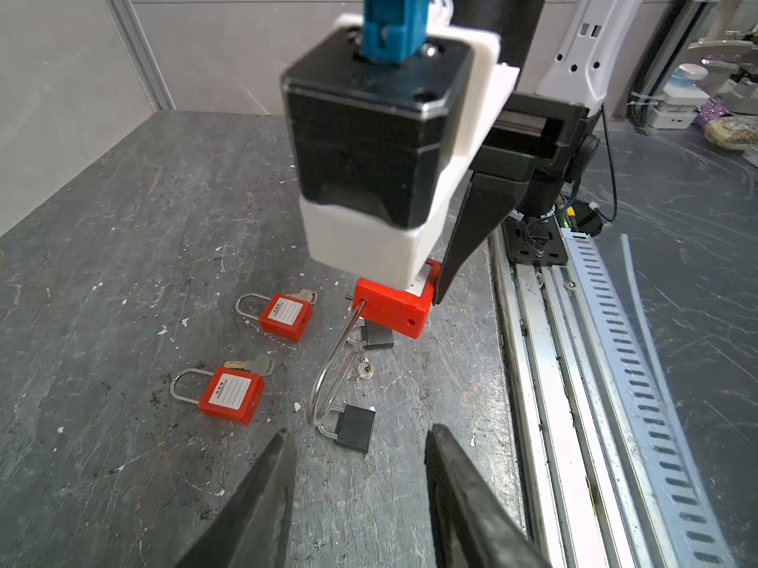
**Which way, left or right, should the metal rail located at (541, 344) be dragged across the image to reach the black padlock located at (355, 426)?
[A] left
[B] right**
[A] left

**If the camera-carrying gripper advances 300 mm, do the fingertips stop short of the point even with the black padlock located at (355, 426)?
[A] Yes
[B] No**
[B] No

